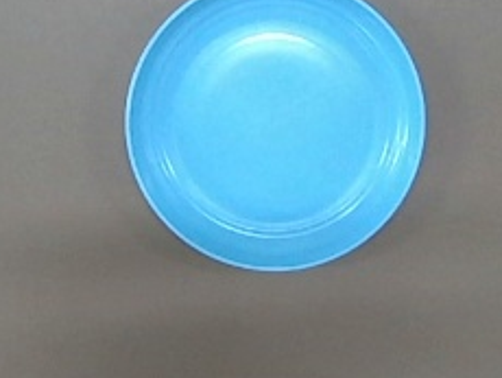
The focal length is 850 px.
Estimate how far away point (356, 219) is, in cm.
57.5
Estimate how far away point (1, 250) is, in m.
0.595
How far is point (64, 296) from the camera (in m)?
0.600
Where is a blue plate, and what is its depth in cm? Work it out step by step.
Location: (276, 99)
Opposite edges: (127, 122), (424, 122)
Size in the image = 424 - 127 = 297 px
True size ≈ 19.6 cm
Depth = focal length * true size / size in the image = 850 * 19.6 / 297 = 56.1 cm
